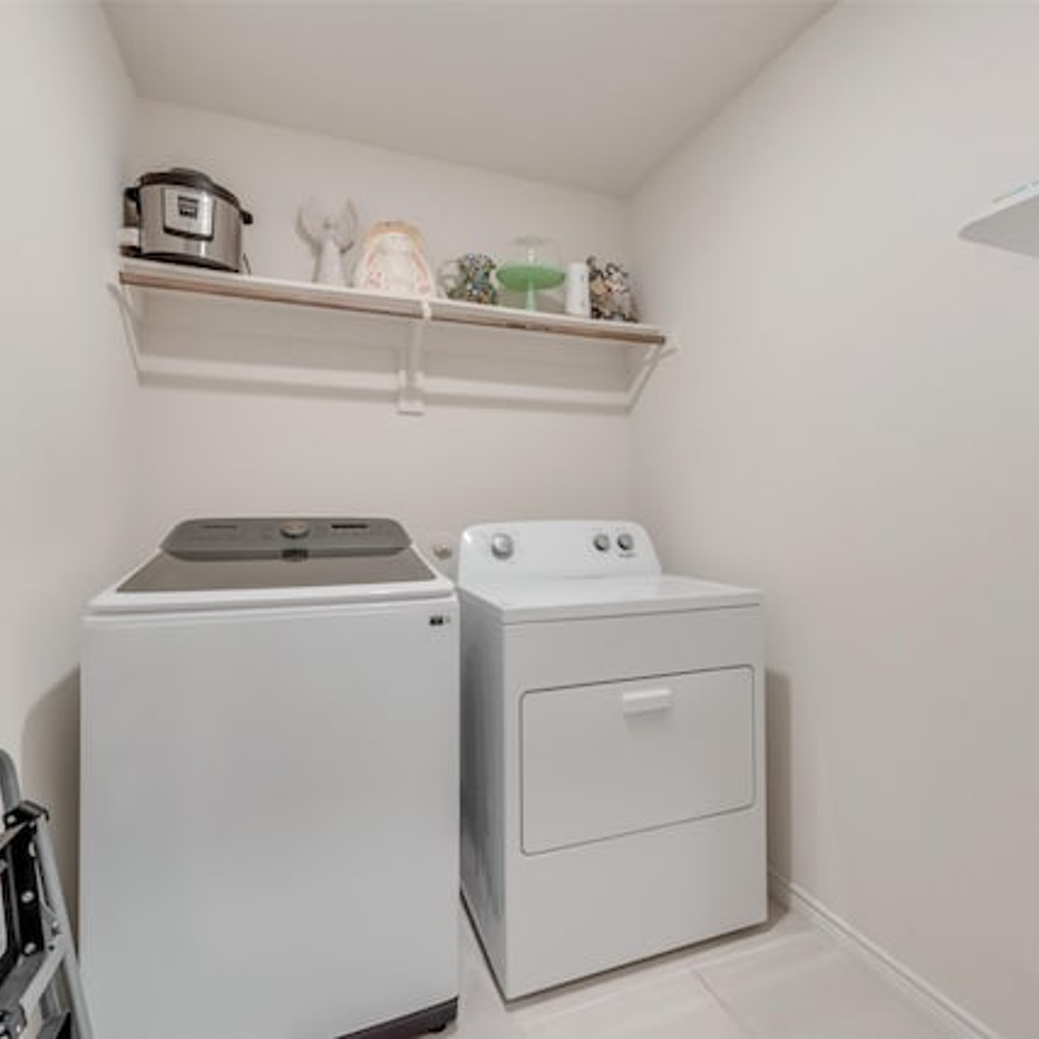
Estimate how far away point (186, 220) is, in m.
1.761
